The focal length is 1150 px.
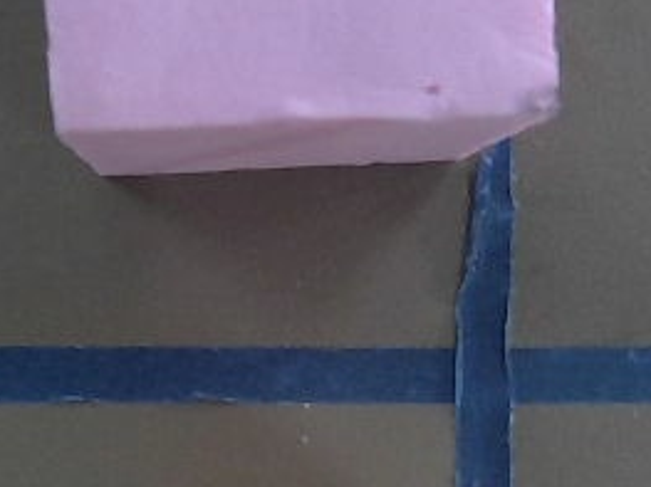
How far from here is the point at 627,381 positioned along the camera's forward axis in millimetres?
205

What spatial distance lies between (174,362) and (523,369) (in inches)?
2.39

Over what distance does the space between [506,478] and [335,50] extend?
9.4cm

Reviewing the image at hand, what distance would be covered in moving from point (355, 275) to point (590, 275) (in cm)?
4.1

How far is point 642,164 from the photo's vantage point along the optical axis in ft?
0.676

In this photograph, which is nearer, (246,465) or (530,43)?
(530,43)

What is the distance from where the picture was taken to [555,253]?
0.670 feet

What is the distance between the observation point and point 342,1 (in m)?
0.140

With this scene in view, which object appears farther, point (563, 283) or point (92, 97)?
point (563, 283)

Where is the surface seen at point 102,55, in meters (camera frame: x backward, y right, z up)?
(-0.137, -0.027, 0.023)

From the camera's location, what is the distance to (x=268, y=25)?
139 mm

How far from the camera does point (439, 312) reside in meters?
0.202

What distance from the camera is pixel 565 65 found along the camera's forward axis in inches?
8.08

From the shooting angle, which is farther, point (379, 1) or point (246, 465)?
point (246, 465)

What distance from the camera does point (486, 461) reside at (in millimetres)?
202

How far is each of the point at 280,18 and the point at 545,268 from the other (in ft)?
0.276

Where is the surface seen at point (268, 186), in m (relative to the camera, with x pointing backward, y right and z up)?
(-0.199, -0.010, 0.010)

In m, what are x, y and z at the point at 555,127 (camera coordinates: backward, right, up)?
(-0.205, 0.040, 0.020)

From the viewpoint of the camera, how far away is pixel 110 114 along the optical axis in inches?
5.39

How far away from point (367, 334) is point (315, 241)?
19 mm
